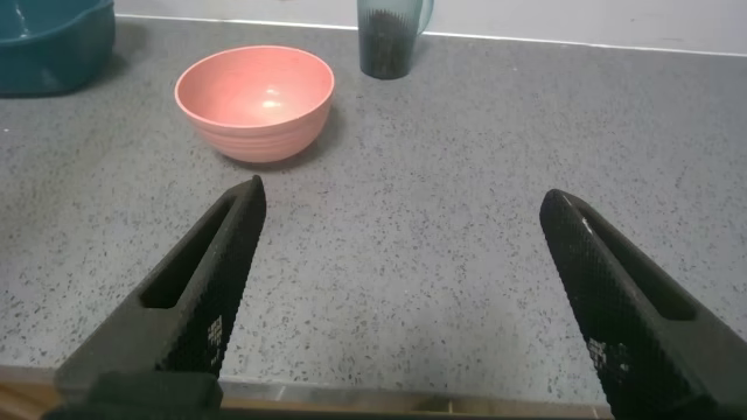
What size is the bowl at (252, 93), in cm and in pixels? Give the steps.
Real size: about 13.6 cm
Edge pixels: (177, 104), (329, 104)
Apparent size = 329 - 177 = 152 px
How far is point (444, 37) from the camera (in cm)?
62.0
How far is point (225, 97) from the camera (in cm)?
40.9
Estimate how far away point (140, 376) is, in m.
0.06
